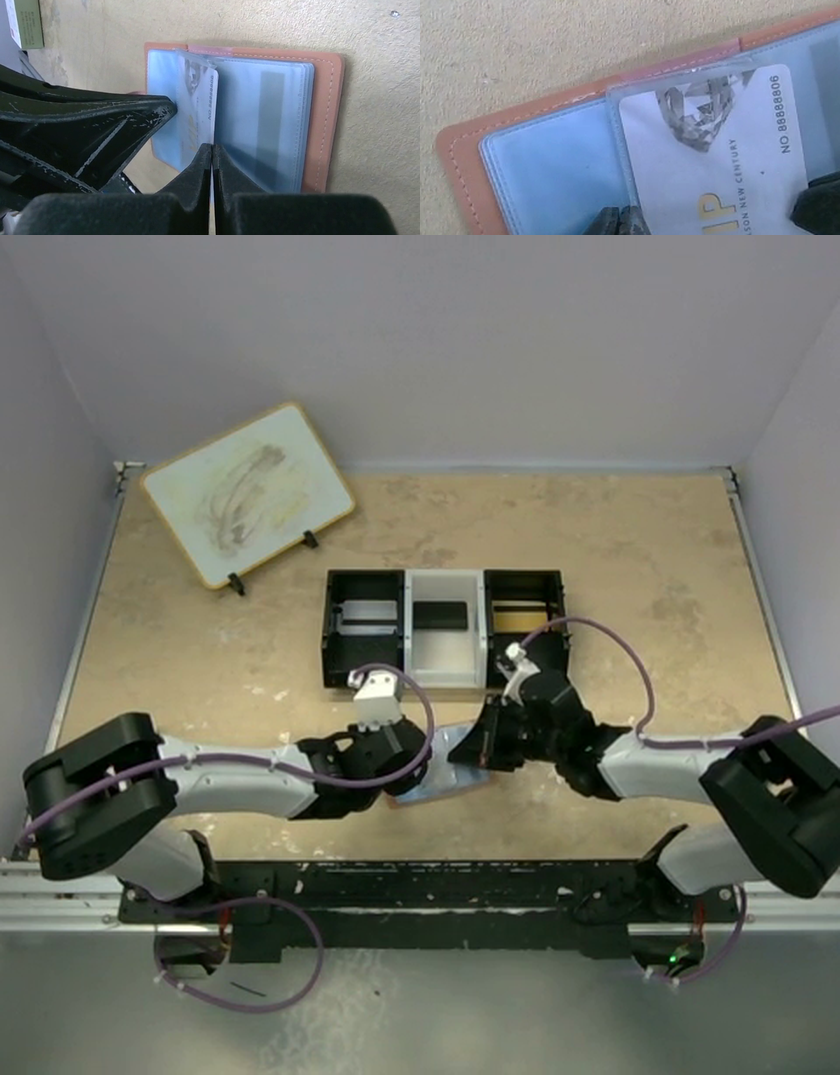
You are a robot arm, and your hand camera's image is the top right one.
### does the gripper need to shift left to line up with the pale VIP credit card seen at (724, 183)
No.

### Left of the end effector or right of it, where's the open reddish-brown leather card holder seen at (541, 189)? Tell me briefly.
Left, judging by the image.

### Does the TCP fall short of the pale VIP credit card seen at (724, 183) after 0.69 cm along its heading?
Yes.

